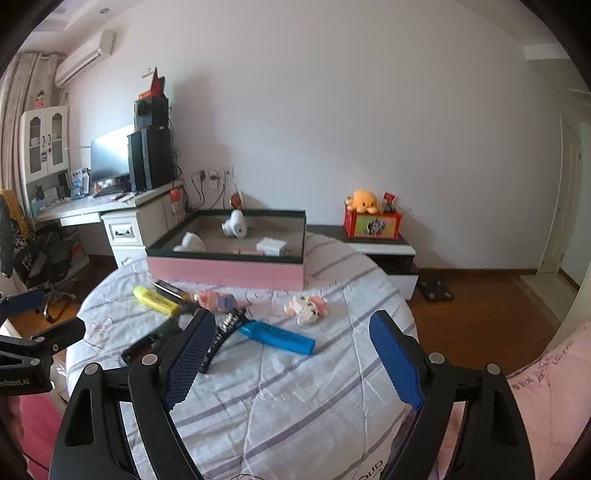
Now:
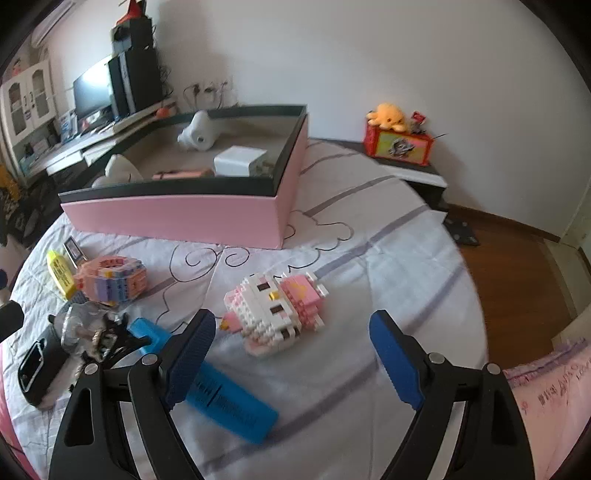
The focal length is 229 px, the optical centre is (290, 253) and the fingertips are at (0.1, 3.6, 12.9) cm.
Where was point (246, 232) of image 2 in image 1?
[285, 282]
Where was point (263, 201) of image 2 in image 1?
[296, 266]
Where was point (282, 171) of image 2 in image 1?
[303, 254]
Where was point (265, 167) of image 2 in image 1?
[286, 251]
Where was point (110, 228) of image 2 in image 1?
[191, 278]
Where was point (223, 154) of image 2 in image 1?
[261, 242]
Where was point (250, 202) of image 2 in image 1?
[288, 267]
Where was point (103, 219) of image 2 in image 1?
[187, 272]
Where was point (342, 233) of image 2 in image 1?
[331, 282]
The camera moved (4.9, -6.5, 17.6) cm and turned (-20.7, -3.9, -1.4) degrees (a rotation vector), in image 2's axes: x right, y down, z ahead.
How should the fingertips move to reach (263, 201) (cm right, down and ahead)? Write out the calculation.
Same point in image 1: (296, 266)
Lens distortion: small
With the camera's turn undone = (296, 266) rotated by (20.7, 3.9, 1.4) degrees = (313, 181)
Disparity in x = 313 − 263 = 50 px
Pixels from centre = 313 − 290 = 23 px
Depth = (focal length × move right − pixels from centre × move ahead) / disparity = (229 × 4.9 − 23 × 17.6) / 50 = (1122.1 − 404.8) / 50 = 717.3 / 50 = 14.3 cm
Right of the camera = (x − centre x) × depth / focal length = (263 − 290) × 14.3 / 229 = -1.7 cm
Down from the camera = (y − centre y) × depth / focal length = (201 − 253) × 14.3 / 229 = -3.2 cm
Offset = (right, down, depth) − fingertips = (-1.7, -3.2, 14.3) − (0.1, 3.6, 12.9) = (-1.8, -6.8, 1.4) cm
Between the fingers? no
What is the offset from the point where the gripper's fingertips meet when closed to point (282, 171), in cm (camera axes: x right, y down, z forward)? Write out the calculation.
Same point in image 1: (303, 254)
Lens distortion: small
With the camera's turn undone = (303, 254) rotated by (20.7, 3.9, 1.4) degrees = (321, 168)
Disparity in x = 321 − 282 = 39 px
Pixels from centre = 321 − 290 = 31 px
Depth = (focal length × move right − pixels from centre × move ahead) / disparity = (229 × 4.9 − 31 × 17.6) / 39 = (1122.1 − 545.6) / 39 = 576.5 / 39 = 14.8 cm
Right of the camera ≈ -0.6 cm
Down from the camera ≈ -5.5 cm
Offset = (right, down, depth) − fingertips = (-0.6, -5.5, 14.8) − (0.1, 3.6, 12.9) = (-0.7, -9.1, 1.9) cm
Between the fingers? no
